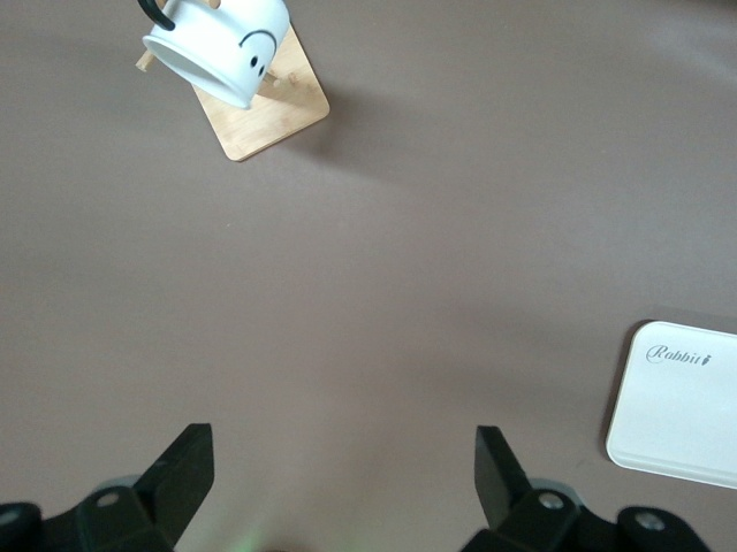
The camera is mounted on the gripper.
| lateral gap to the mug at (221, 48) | Left: 103 millimetres. |
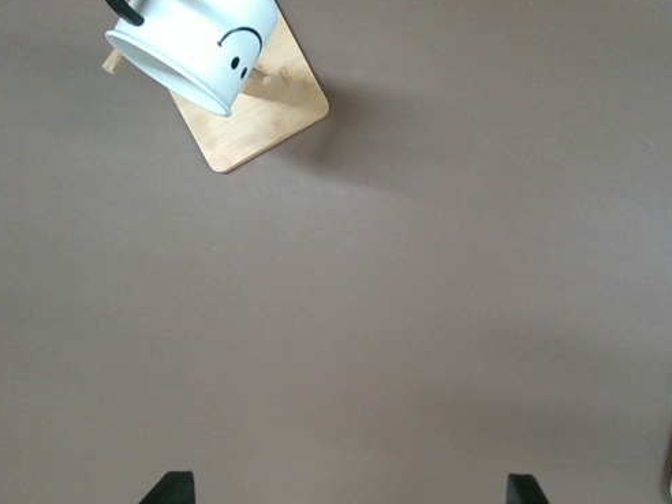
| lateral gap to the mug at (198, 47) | Left: 110 millimetres. |
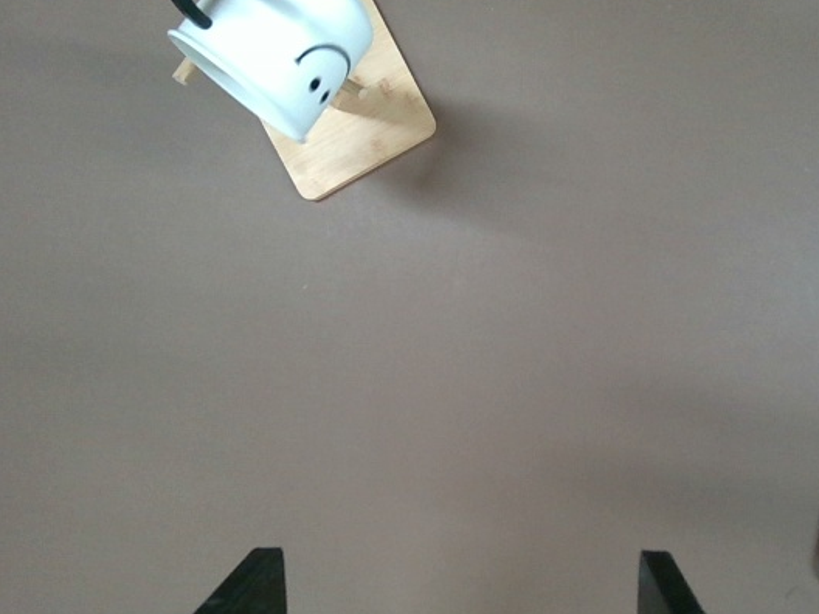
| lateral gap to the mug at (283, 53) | Left: 111 millimetres. |
